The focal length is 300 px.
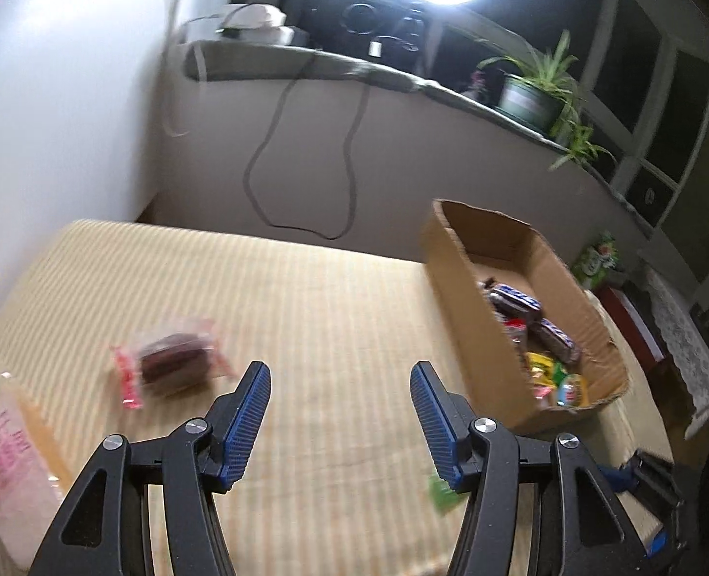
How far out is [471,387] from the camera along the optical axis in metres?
0.22

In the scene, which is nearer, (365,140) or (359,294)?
(359,294)

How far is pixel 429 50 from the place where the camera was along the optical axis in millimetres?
945

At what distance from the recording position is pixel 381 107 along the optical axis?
46.9 centimetres

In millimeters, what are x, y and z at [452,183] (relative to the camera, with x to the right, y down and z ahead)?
(210, -221, 590)

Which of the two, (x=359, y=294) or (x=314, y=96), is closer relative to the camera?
(x=359, y=294)

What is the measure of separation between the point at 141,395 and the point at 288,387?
0.10m

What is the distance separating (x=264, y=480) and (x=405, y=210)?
0.58m

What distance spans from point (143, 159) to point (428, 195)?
574 millimetres

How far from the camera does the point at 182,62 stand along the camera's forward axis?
1.154 feet

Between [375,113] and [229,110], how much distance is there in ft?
0.86

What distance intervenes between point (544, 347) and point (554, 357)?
1.6cm

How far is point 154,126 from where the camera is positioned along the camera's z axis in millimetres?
407

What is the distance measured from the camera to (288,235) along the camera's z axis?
2.047 feet

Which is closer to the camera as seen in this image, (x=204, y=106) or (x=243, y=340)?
(x=243, y=340)

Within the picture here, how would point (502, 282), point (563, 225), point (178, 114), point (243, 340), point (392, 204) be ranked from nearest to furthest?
point (243, 340), point (502, 282), point (178, 114), point (392, 204), point (563, 225)

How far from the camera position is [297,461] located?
0.15m

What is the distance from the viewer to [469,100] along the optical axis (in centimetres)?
47.2

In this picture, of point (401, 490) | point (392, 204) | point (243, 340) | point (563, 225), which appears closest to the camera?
point (401, 490)

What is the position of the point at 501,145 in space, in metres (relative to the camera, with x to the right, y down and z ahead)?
(0.317, -0.302, 0.534)

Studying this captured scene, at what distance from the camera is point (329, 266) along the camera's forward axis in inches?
11.23

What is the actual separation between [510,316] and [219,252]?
295 mm

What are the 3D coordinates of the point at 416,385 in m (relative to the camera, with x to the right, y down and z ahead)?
(0.023, 0.035, 0.104)
